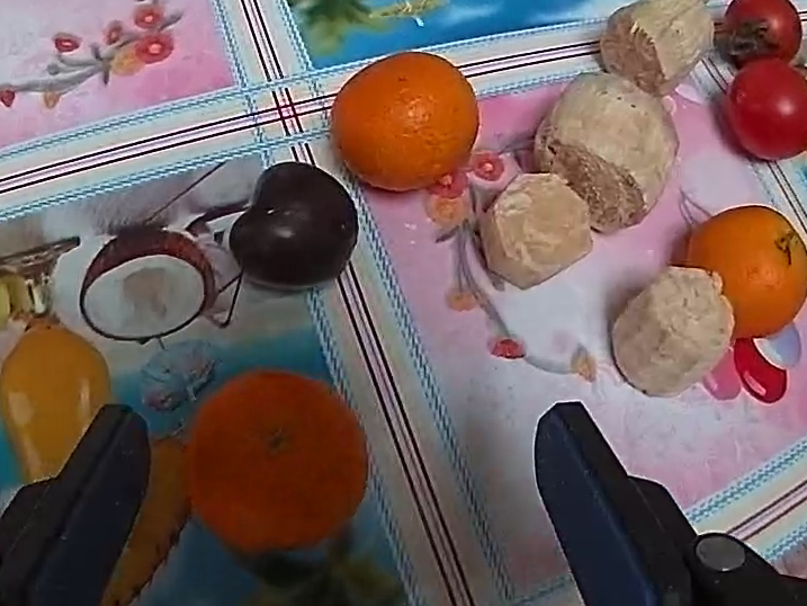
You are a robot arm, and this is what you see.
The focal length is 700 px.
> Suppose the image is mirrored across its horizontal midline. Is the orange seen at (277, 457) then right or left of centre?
Left.
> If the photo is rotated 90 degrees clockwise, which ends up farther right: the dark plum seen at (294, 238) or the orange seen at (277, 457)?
The dark plum.
